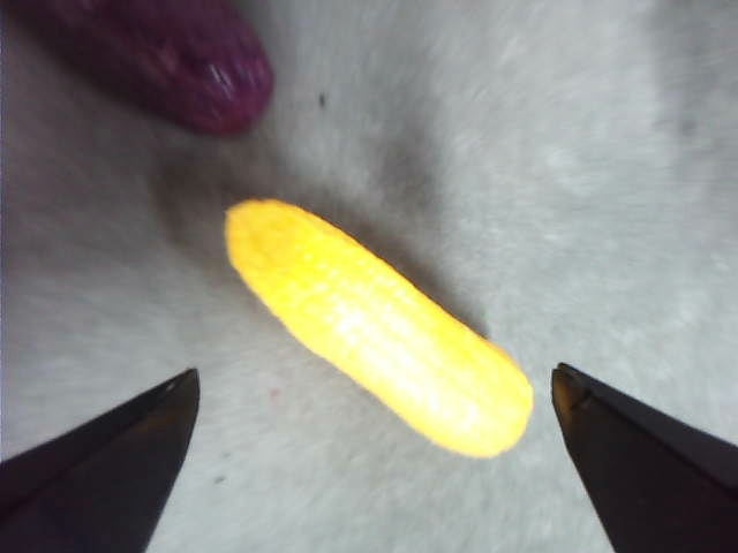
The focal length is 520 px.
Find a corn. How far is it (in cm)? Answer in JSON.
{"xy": [375, 328], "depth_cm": 16.7}
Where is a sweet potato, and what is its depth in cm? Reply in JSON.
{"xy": [174, 59], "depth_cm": 14.5}
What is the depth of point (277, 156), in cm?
19.6
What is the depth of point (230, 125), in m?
0.162
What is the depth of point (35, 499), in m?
0.076
